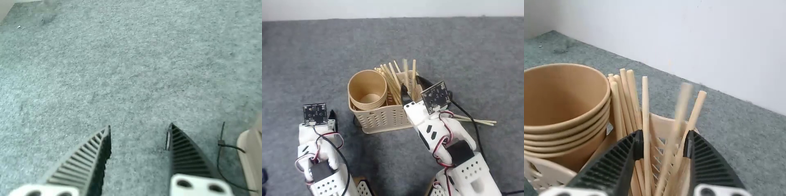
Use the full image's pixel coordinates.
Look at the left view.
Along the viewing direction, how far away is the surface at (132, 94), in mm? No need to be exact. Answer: approx. 233 mm
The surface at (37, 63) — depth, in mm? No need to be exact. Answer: approx. 309 mm
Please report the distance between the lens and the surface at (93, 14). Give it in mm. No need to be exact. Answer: approx. 352 mm
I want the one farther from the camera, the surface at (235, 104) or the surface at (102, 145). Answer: the surface at (235, 104)
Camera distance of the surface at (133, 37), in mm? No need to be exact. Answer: approx. 293 mm
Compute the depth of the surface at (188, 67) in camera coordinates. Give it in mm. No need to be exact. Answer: approx. 238 mm
